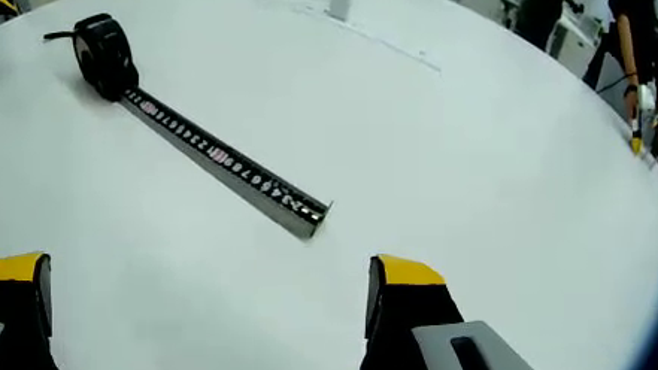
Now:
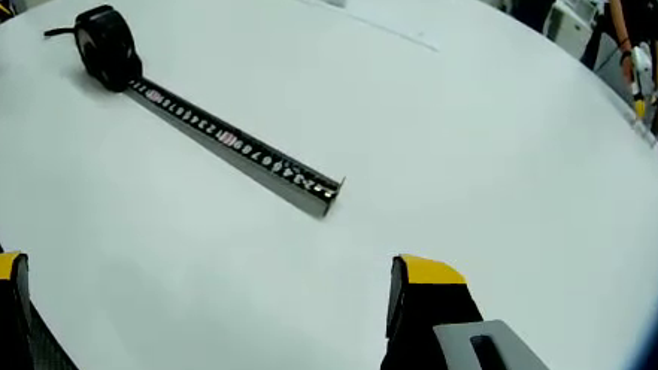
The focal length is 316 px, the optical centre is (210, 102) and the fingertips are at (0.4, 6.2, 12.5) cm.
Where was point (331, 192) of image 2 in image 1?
[318, 215]
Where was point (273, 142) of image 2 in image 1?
[263, 161]
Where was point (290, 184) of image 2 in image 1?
[278, 204]
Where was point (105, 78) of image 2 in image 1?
[100, 87]
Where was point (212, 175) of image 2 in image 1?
[202, 190]
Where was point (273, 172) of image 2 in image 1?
[262, 191]
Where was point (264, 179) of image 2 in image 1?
[253, 198]
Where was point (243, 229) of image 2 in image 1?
[229, 246]
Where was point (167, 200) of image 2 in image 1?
[156, 214]
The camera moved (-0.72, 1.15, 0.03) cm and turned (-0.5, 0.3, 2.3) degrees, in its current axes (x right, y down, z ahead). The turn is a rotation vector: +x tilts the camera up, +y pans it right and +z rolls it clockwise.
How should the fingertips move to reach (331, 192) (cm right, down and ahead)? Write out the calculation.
In image 1: (318, 215)
Lens distortion: too large to triangulate
Depth by eye ≈ 21.1 cm
Right of the camera ≈ 8.8 cm
Down from the camera ≈ 6.6 cm
Offset = (right, down, depth) − fingertips = (8.8, 6.6, 21.1) − (0.4, 6.2, 12.5) = (8.4, 0.4, 8.6) cm
If I closed now, would that point be between the fingertips? no
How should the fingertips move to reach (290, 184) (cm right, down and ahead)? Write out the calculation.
In image 1: (278, 204)
Lens distortion: too large to triangulate
Depth by eye ≈ 22.4 cm
Right of the camera ≈ 5.9 cm
Down from the camera ≈ 6.1 cm
Offset = (right, down, depth) − fingertips = (5.9, 6.1, 22.4) − (0.4, 6.2, 12.5) = (5.5, -0.1, 9.9) cm
If I closed now, would that point be between the fingertips? no
